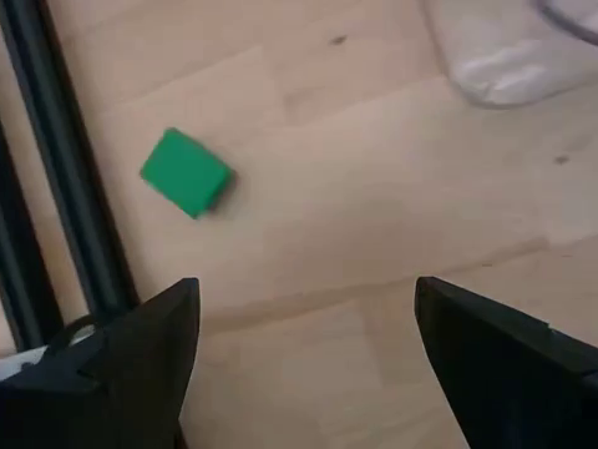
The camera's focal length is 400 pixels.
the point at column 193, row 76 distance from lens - 21.5 centimeters.
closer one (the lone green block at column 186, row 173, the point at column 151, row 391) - The point at column 151, row 391.
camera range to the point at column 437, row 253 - 20.5 centimeters.
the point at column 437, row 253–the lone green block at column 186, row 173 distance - 13.2 centimeters.
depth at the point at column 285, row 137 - 21.1 centimeters.
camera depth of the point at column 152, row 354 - 7.4 centimeters.
